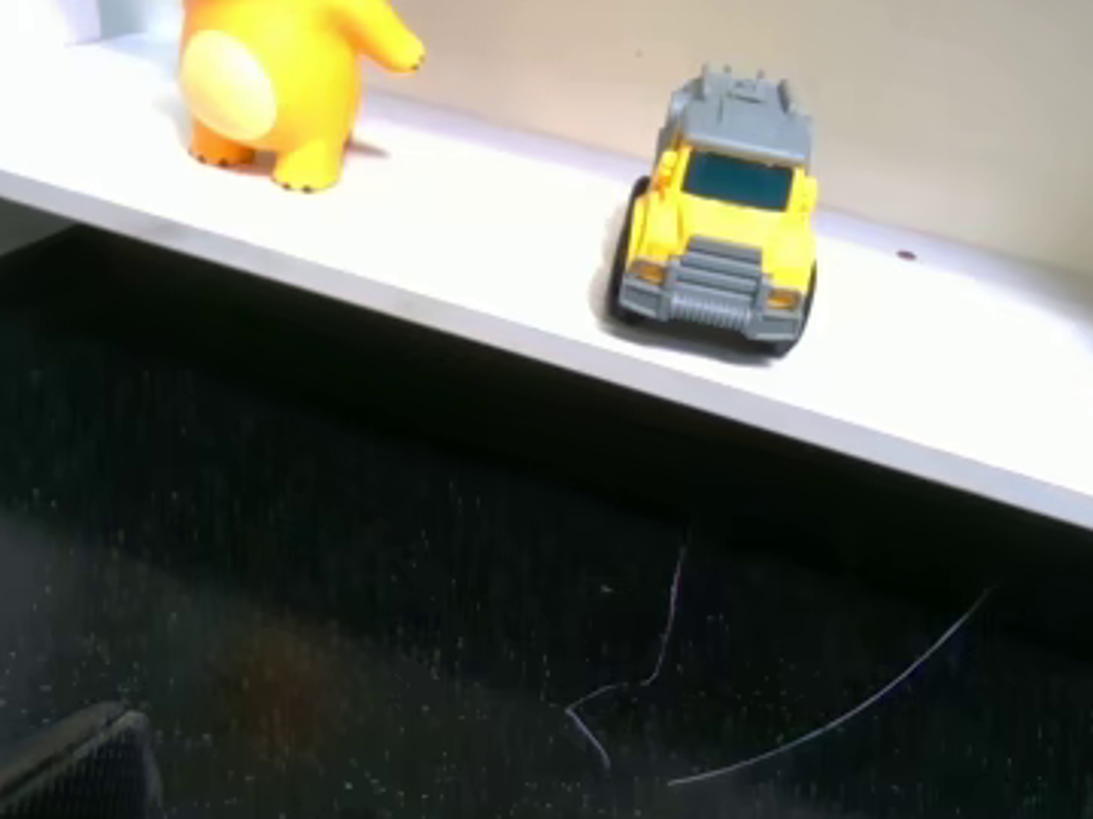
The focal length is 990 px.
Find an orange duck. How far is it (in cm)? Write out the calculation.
Pixel: (286, 47)
Opposite edges: (180, 63), (423, 63)
Size in the image = 423 - 180 = 243 px
Actual size ≈ 8.7 cm
Distance = focal length * actual size / size in the image = 990 * 8.7 / 243 = 35.4 cm
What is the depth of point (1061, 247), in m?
0.43
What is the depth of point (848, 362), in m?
0.33
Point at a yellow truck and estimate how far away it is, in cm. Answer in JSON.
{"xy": [724, 213], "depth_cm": 29.1}
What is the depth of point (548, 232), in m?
0.38
